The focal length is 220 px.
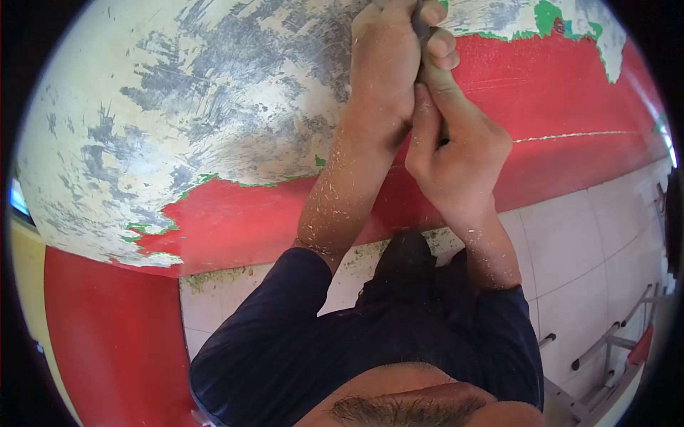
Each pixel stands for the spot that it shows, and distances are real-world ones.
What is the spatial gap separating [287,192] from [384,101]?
340 millimetres

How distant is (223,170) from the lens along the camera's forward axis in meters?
0.32

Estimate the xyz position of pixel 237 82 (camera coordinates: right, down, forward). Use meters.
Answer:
(-0.115, -0.147, 0.173)

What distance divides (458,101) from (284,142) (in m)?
0.24

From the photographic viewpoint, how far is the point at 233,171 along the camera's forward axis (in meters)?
0.33

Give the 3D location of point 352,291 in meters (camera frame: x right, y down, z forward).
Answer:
(0.019, 0.323, 0.996)

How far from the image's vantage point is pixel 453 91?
109 mm

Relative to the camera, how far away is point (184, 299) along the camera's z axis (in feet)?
4.53

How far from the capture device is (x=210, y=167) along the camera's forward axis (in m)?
0.30

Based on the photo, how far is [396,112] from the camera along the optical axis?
0.455ft

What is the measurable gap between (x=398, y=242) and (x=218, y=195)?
0.67m

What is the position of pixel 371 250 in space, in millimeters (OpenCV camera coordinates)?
(109, 129, 1013)

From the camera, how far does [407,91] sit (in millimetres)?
123

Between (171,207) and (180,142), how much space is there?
0.25 metres

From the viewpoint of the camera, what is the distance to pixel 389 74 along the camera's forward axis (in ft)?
0.36

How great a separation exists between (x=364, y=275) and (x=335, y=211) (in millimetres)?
800

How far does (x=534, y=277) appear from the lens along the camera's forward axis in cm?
71.6
